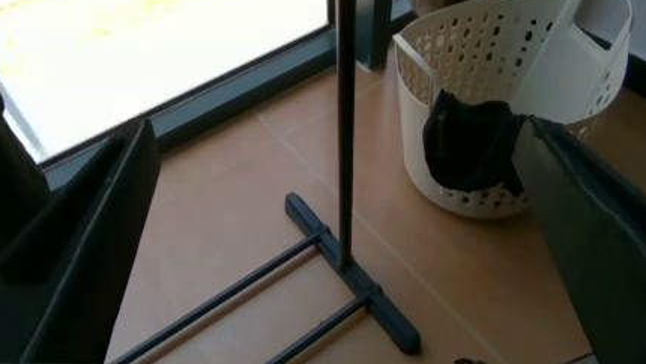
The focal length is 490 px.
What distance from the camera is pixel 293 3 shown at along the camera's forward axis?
4.602 ft

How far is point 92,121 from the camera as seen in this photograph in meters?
1.283

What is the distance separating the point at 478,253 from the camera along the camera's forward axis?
1.050m

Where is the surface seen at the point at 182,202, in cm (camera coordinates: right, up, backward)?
(-34.2, -4.8, -117.7)

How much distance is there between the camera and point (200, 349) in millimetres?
938

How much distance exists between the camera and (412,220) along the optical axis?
3.653 ft

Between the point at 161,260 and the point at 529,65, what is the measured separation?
936 mm

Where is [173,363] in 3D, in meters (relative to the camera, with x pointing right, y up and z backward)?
(-0.282, -0.339, -0.923)

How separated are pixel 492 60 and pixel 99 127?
40.45 inches

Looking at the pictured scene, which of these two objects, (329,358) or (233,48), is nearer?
(329,358)

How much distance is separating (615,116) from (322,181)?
0.780m

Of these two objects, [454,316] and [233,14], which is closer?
[454,316]

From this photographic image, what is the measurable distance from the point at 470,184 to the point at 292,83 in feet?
2.370

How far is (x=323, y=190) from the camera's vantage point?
3.869 ft

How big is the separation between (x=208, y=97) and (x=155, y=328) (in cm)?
63.2

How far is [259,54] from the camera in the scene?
1.431 meters

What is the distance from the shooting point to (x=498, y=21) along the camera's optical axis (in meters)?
1.083

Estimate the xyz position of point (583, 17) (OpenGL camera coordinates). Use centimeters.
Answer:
(57.7, 36.6, -108.0)

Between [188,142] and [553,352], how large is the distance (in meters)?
0.977

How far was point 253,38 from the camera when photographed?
1401 mm

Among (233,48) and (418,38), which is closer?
(418,38)
